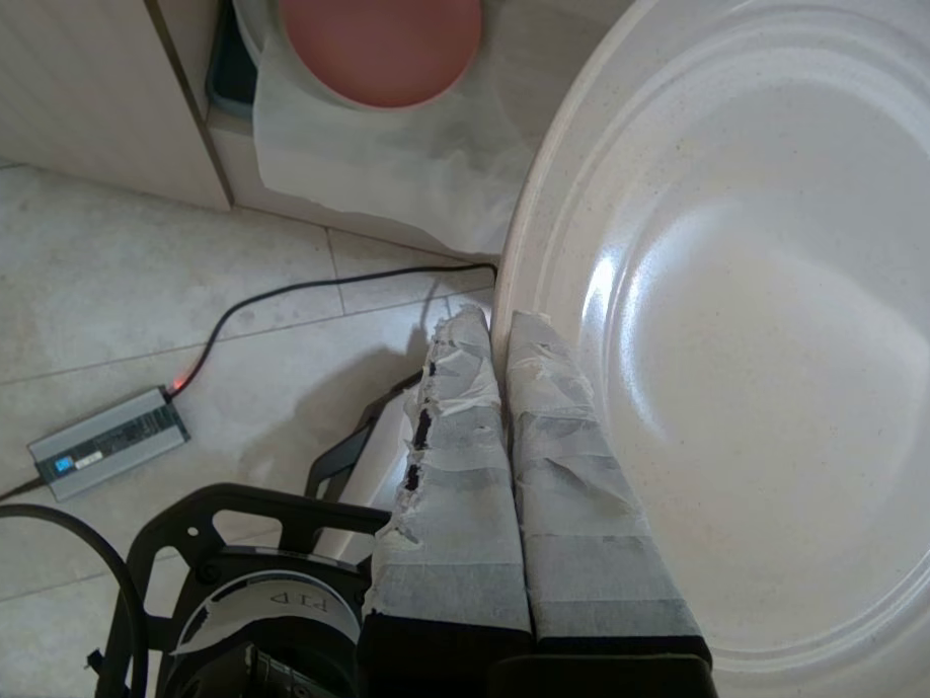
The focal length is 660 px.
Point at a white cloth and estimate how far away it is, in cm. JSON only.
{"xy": [399, 161], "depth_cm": 69.7}
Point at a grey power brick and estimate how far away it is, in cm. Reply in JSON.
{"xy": [109, 442], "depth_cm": 104.8}
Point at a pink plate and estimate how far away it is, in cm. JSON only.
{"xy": [381, 45], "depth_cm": 66.0}
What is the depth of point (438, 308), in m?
1.186
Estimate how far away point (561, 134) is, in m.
0.133
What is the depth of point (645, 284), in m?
0.164
